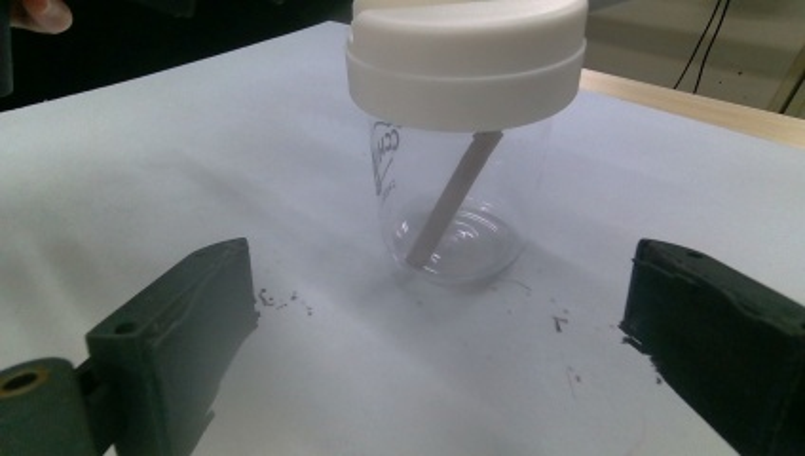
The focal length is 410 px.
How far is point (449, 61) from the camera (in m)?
0.11
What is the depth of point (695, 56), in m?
1.17
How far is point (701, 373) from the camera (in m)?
0.07
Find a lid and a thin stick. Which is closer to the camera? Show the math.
Lid: at (466, 65), depth ≈ 11.3 cm
Thin stick: at (456, 185), depth ≈ 15.5 cm
Depths: 11.3 < 15.5
Closer: lid
